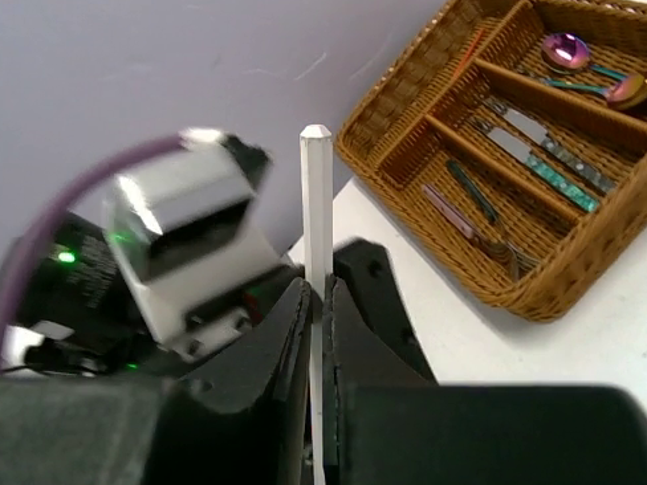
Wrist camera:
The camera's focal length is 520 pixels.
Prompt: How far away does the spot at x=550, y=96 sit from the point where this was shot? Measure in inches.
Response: About 19.1 inches.

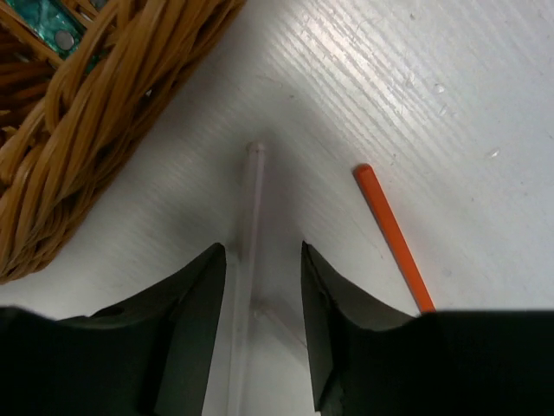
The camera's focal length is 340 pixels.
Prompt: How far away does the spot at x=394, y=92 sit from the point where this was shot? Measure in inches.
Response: About 5.1 inches.

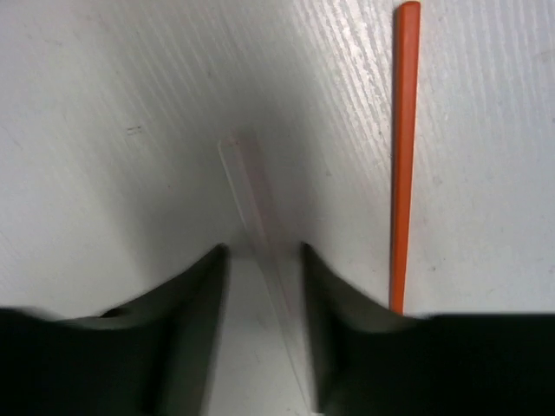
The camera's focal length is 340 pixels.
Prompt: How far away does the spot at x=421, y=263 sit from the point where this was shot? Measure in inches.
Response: About 5.9 inches.

